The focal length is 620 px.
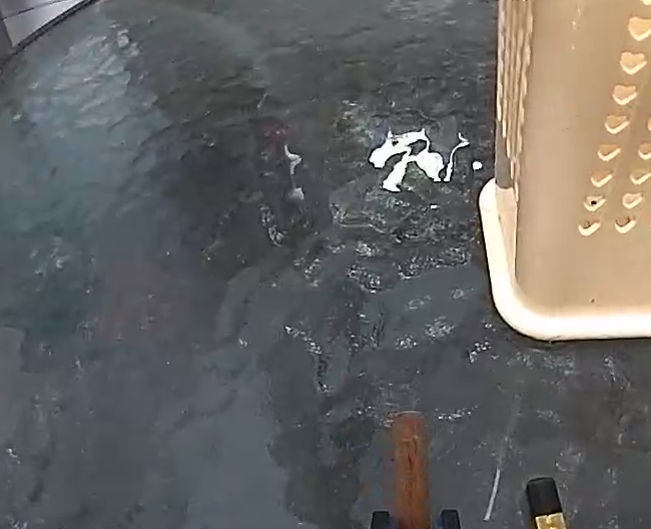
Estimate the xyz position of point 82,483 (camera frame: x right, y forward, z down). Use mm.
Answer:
(-64, 142, 53)

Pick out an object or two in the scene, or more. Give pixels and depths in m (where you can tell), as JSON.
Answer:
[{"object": "brown wooden chopstick", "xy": [413, 479], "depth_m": 0.127}, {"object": "round textured glass table", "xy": [98, 297]}]

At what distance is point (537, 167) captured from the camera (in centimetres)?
11.9

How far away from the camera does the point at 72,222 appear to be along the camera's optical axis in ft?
0.700

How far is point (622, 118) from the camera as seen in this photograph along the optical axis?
10.2cm

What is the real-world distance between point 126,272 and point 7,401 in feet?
0.182

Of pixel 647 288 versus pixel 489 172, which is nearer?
pixel 647 288

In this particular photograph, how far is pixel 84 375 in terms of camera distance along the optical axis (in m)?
0.166

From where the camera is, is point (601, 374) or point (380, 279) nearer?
point (601, 374)

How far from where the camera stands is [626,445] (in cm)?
12.8

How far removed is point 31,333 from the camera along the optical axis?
0.591 ft

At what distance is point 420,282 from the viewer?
0.170 metres

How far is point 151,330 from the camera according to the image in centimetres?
17.3

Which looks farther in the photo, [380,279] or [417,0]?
[417,0]

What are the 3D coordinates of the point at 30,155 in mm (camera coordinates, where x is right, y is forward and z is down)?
(-134, 254, -53)

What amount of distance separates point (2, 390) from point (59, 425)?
2.9 cm

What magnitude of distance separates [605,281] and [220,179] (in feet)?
0.441

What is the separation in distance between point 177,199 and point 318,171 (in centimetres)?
5.0
